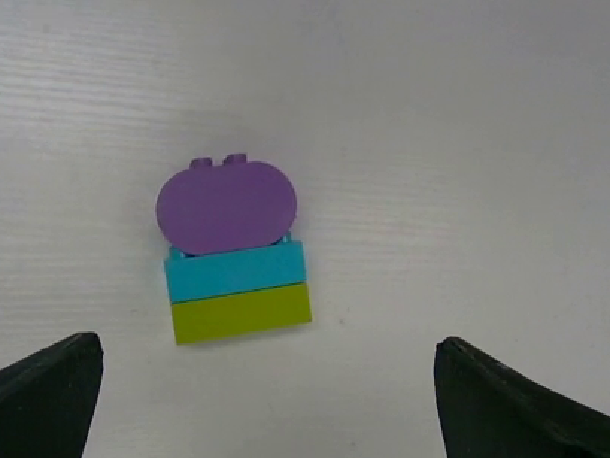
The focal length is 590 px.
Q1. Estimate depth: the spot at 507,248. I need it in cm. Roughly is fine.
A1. 33 cm.

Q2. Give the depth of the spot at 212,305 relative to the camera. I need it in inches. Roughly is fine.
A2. 10 in.

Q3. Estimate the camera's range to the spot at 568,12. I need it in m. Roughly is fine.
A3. 0.34 m.

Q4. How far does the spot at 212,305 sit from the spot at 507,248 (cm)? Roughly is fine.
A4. 17 cm.

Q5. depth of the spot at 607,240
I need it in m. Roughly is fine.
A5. 0.34 m.

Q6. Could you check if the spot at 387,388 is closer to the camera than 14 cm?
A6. No.

